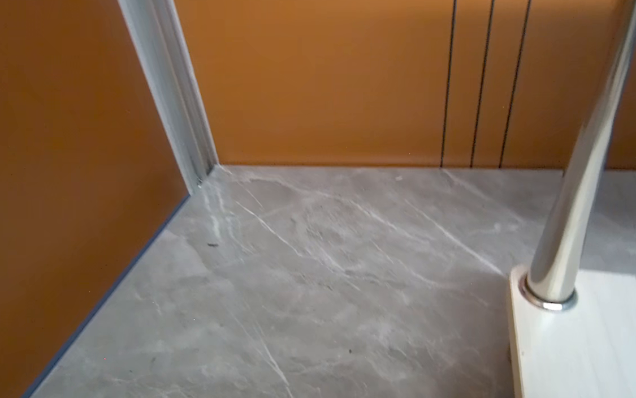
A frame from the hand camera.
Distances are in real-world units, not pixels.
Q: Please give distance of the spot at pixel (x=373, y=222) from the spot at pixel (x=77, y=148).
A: 0.293 m
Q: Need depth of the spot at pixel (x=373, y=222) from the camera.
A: 0.397 m
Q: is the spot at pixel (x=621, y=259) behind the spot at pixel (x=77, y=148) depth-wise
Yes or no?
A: no
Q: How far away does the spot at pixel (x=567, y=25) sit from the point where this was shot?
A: 0.391 m
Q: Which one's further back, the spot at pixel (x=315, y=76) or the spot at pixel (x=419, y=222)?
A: the spot at pixel (x=315, y=76)
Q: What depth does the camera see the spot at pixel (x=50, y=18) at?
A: 0.349 m
